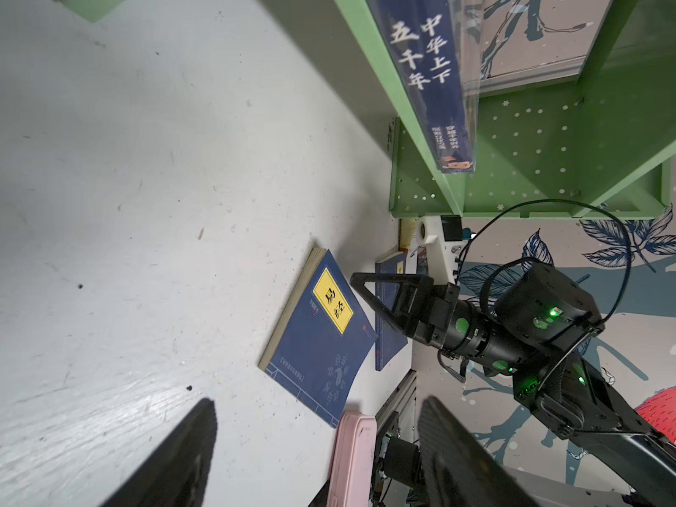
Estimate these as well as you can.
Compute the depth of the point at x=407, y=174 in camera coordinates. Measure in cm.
54.4 cm.
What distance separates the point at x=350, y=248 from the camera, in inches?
15.9 in.
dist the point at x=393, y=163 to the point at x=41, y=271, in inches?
20.5 in.
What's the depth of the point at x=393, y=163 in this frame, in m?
0.549 m.
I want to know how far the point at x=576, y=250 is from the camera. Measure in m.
0.677 m.
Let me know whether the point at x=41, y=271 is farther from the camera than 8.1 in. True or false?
False.
